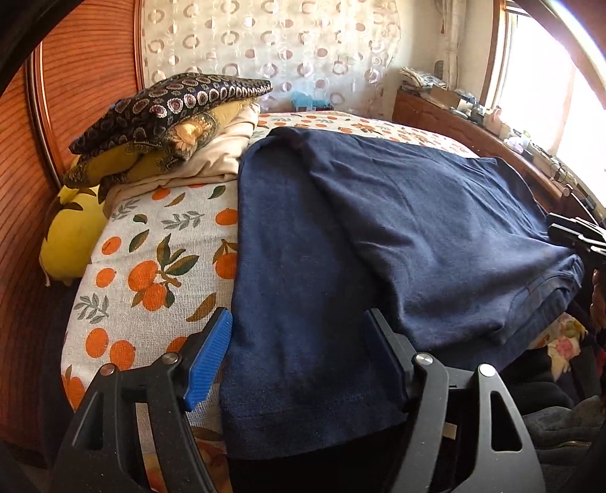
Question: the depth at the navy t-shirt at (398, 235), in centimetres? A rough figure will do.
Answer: About 15 centimetres

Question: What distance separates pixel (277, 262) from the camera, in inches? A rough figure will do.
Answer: About 6 inches

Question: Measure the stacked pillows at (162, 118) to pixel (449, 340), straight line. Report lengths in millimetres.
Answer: About 234 millimetres

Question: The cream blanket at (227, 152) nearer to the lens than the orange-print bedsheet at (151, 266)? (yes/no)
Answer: No

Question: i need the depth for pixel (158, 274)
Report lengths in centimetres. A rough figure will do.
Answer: About 14 centimetres

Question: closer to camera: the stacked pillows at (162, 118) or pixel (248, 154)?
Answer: The stacked pillows at (162, 118)

